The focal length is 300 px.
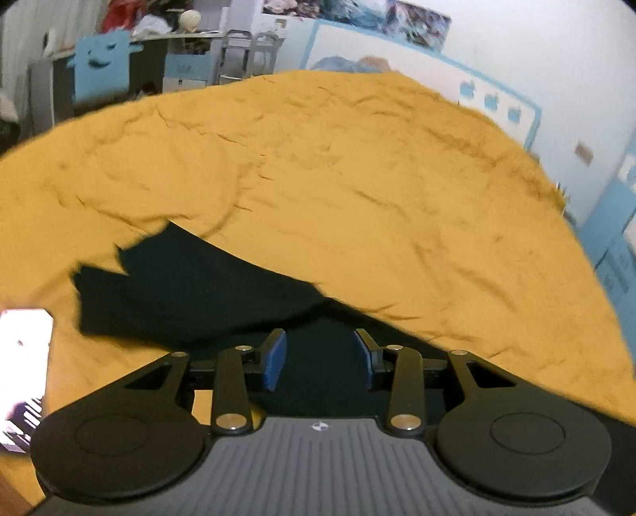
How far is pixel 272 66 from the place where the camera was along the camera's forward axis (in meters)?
1.601

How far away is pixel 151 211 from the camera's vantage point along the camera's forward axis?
383 millimetres

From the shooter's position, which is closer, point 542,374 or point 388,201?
point 542,374

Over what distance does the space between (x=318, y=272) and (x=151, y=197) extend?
0.943 feet

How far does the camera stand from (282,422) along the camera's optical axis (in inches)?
2.38

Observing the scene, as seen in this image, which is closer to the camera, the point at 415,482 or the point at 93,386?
the point at 415,482

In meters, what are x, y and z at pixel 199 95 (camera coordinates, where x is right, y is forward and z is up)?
(-0.333, 0.682, 0.471)

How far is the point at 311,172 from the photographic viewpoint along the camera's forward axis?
0.584 meters

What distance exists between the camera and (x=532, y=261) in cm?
57.3

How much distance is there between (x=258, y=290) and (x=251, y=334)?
6.0cm

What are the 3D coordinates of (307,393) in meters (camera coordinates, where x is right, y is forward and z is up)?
(-0.010, 0.249, -0.116)

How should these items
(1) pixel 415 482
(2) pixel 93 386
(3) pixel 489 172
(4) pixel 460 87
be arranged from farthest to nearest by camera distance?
(4) pixel 460 87
(3) pixel 489 172
(2) pixel 93 386
(1) pixel 415 482

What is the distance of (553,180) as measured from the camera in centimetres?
153.8

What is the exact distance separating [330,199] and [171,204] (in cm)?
27.6

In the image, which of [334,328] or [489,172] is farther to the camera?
[489,172]

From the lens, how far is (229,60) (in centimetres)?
144.5

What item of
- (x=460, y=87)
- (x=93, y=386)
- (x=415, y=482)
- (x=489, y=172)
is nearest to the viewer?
(x=415, y=482)

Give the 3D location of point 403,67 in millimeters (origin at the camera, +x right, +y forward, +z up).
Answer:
(525, 1483, 1216)

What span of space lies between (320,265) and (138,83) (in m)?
2.138

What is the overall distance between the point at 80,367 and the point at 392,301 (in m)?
0.369

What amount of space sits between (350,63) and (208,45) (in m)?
0.958

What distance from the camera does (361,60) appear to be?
149.7cm

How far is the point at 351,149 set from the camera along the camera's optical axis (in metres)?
0.752
